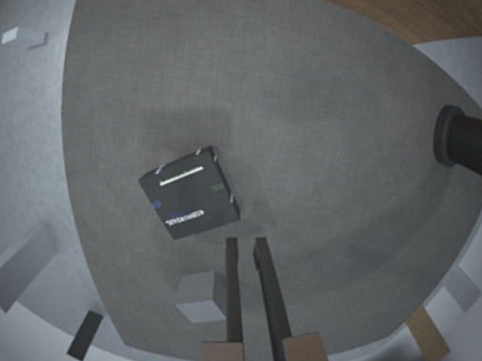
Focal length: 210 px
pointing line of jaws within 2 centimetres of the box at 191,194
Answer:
no
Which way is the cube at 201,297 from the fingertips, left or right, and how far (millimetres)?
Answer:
left: 38 millimetres
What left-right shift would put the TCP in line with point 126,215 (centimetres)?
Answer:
left: 12.7 centimetres
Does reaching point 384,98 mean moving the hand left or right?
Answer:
right
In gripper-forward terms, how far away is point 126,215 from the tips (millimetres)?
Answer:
79 millimetres
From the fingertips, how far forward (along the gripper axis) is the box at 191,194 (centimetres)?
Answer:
5.5 centimetres
